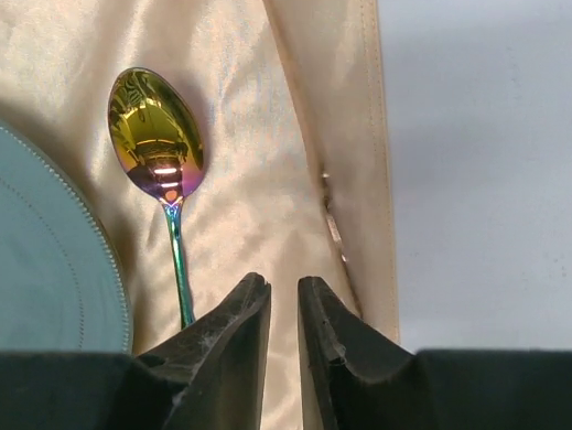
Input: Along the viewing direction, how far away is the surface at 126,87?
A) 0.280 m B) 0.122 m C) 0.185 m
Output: C
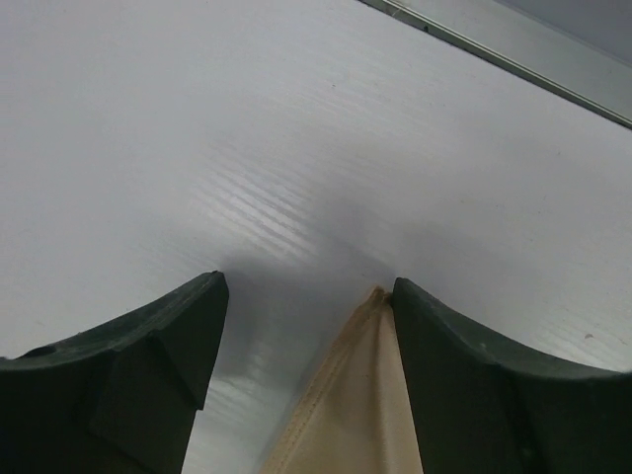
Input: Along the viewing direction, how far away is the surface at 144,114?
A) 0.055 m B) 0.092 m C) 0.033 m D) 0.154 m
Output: D
